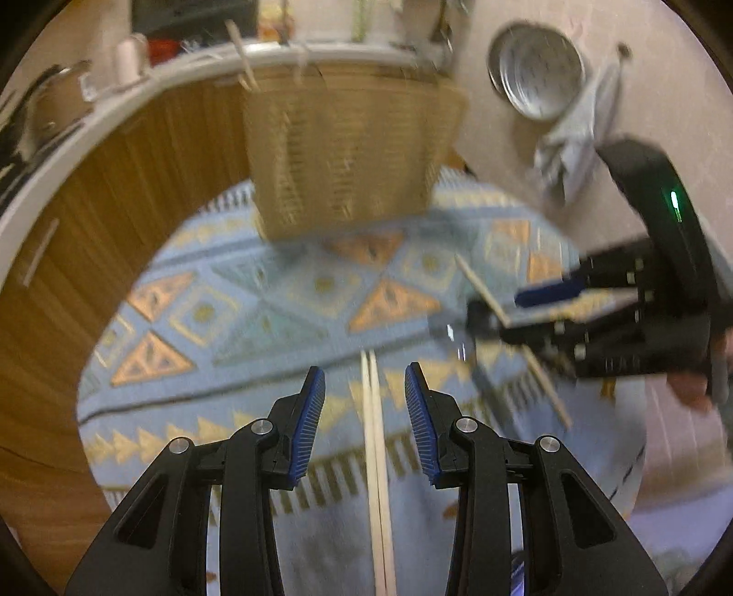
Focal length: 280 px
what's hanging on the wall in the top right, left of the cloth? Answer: a metal colander or strainer
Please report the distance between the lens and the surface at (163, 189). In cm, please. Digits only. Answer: 71.1
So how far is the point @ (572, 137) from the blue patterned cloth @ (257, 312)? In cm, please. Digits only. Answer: 60.9
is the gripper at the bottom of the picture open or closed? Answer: it's open, with a gap between its two fingers.
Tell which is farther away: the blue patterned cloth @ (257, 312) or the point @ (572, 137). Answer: point @ (572, 137)
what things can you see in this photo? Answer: pale sticks, a spoon, a tan basket, a patterned cloth, a hanging cloth, a metal strainer, grippers
